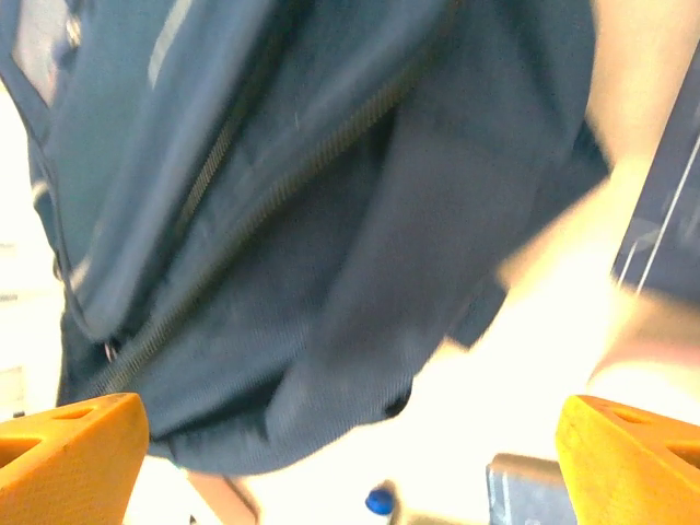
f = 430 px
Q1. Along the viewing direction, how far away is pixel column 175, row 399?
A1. 0.173 m from the camera.

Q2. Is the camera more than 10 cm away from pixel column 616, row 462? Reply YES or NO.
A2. NO.

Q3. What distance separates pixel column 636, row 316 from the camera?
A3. I'd estimate 0.137 m.

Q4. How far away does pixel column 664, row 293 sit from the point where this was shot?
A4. Looks like 0.131 m.

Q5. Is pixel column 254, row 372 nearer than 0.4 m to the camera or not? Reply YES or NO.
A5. YES.

